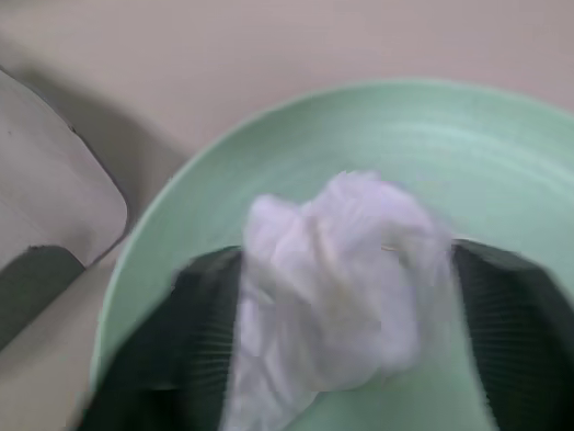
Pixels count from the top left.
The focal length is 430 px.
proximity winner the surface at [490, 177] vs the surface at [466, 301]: The surface at [466, 301].
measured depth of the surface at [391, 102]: 185 millimeters.
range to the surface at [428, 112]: 186 millimeters.
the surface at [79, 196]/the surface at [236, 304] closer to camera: The surface at [236, 304].
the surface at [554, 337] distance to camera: 61 millimeters.
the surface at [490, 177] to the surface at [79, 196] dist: 182 millimeters.
